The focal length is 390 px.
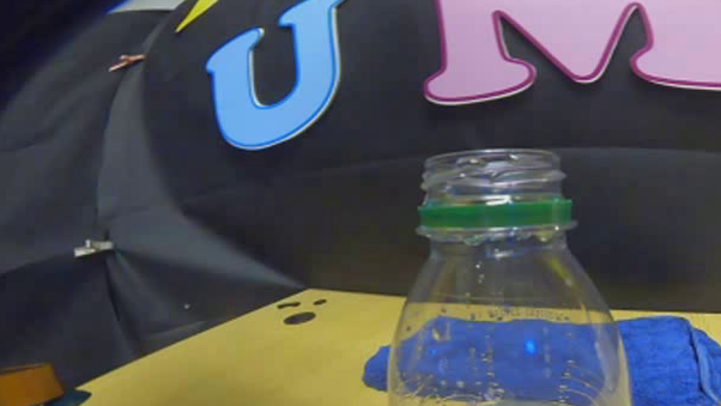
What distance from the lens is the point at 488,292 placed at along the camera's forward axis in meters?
0.08

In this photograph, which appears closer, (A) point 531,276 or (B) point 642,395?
(A) point 531,276

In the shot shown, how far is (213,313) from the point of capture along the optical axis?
29.32 inches

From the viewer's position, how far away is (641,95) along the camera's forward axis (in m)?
0.27

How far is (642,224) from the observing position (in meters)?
0.29

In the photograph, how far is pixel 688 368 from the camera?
17.8 centimetres

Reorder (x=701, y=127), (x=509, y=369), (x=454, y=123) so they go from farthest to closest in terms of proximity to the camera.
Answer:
(x=454, y=123)
(x=701, y=127)
(x=509, y=369)

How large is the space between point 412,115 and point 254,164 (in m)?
0.31

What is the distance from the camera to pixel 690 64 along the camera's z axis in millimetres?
235

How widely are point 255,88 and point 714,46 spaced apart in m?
0.60

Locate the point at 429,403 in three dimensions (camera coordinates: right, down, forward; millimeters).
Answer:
(13, 53, 78)

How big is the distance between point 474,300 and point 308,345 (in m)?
0.44

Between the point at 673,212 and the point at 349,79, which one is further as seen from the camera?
the point at 349,79

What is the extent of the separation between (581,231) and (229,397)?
1.461ft

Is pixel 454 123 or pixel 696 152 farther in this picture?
pixel 454 123

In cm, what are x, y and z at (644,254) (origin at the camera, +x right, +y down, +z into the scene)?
(27.9, 4.9, 29.8)

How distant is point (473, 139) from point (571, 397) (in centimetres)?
35.7

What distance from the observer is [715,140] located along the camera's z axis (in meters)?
0.23

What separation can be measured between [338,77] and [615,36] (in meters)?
0.33

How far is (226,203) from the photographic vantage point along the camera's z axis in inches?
28.11

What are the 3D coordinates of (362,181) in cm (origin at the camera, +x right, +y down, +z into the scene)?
(0.1, -3.1, 49.9)

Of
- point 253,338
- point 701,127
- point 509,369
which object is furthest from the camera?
point 253,338

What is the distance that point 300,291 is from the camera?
2.295 ft
